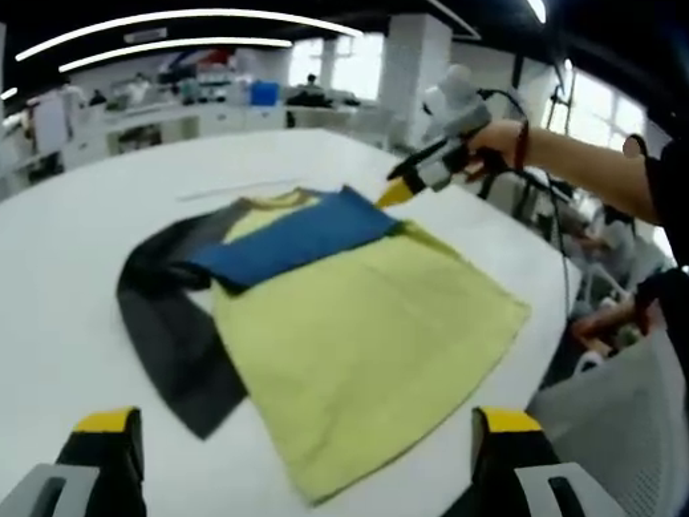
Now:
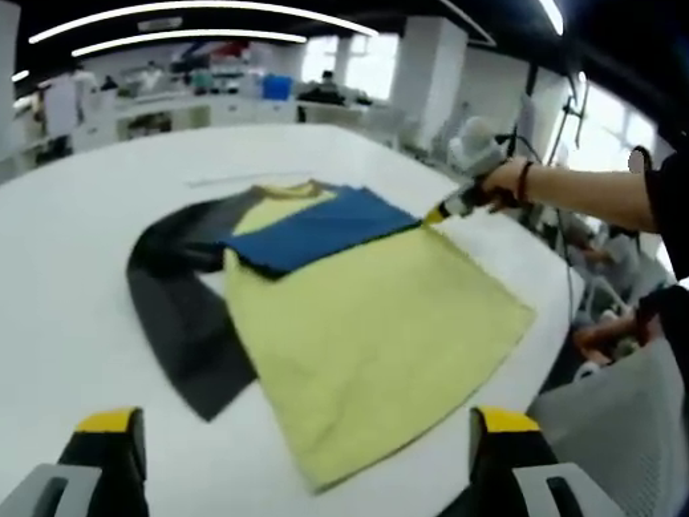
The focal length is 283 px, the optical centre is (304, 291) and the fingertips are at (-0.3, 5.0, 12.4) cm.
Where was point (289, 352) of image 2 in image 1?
[279, 365]
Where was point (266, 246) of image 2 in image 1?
[251, 257]
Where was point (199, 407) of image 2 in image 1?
[194, 425]
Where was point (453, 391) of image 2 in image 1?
[447, 395]
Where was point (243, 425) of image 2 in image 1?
[237, 443]
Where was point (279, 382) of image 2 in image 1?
[270, 396]
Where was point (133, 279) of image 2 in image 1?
[124, 300]
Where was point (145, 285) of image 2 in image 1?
[135, 305]
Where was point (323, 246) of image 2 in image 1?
[308, 253]
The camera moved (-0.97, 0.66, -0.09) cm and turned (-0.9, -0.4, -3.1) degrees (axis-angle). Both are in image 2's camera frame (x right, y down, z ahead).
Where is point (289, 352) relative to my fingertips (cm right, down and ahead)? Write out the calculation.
In image 1: (279, 365)
Lens distortion: small
With the camera's turn undone = (279, 365) rotated by (0.9, 0.4, 3.1) degrees = (277, 359)
Shift in x = 277 - 289 = -12 px
Pixels from centre = 277 - 304 = -27 px
Depth = (focal length * move right - pixels from centre * move ahead) / shift = (283 * (-0.97) - (-27) * (-0.09)) / (-12) = (-274.51 - 2.43) / (-12) = -276.94 / (-12) = 23.1 cm
Right of the camera = (x - centre x) * depth / focal length = (289 - 304) * 23.1 / 283 = -1.2 cm
Down from the camera = (y - centre y) * depth / focal length = (352 - 291) * 23.1 / 283 = 5.0 cm
From the fingertips = (right, down, depth) - fingertips = (-1.2, 5.0, 23.1) - (-0.3, 5.0, 12.4) = (-0.9, 0.0, 10.7) cm
Between the fingers? no
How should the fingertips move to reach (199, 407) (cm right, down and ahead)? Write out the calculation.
In image 1: (194, 425)
Lens distortion: too large to triangulate
Depth by eye ≈ 18.3 cm
Right of the camera ≈ -7.6 cm
Down from the camera ≈ 8.4 cm
From the fingertips = (right, down, depth) - fingertips = (-7.6, 8.4, 18.3) - (-0.3, 5.0, 12.4) = (-7.3, 3.4, 5.9) cm
Between the fingers? no
